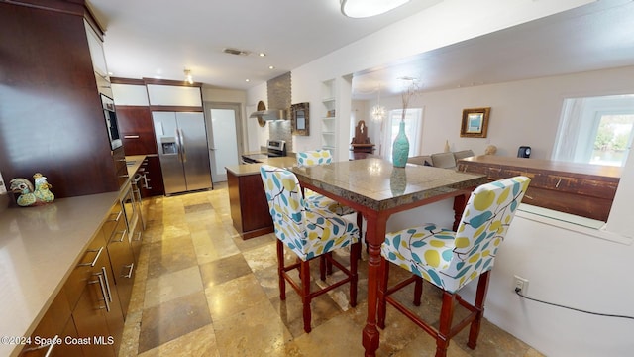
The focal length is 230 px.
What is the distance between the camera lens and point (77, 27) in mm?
1674

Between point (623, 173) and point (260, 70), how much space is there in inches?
163

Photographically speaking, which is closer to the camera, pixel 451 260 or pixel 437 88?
pixel 451 260

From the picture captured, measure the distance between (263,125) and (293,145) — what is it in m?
1.51

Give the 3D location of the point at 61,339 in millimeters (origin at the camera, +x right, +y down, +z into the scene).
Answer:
(-904, 571, 806)

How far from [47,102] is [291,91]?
9.81ft

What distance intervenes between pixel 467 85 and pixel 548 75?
138cm

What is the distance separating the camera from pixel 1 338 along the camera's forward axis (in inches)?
22.6

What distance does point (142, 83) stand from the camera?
4379 millimetres

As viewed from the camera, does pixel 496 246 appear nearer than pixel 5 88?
Yes

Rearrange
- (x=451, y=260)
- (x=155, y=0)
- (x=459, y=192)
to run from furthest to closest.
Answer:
1. (x=155, y=0)
2. (x=459, y=192)
3. (x=451, y=260)

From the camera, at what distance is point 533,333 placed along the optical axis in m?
1.47

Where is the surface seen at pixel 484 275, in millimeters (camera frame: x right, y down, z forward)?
(997, 573, 1350)

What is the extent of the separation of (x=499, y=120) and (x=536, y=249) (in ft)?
15.8

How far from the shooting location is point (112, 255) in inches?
58.4

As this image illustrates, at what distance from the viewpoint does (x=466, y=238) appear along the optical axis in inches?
38.2

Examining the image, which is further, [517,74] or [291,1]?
[517,74]

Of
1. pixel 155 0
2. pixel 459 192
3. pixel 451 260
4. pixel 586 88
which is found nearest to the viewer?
pixel 451 260

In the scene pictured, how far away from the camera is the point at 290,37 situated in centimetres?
249

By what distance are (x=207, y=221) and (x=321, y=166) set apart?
243 cm

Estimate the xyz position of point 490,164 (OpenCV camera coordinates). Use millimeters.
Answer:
(1290, -107, 1687)

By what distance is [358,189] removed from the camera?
3.95ft

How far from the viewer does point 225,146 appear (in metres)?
5.83
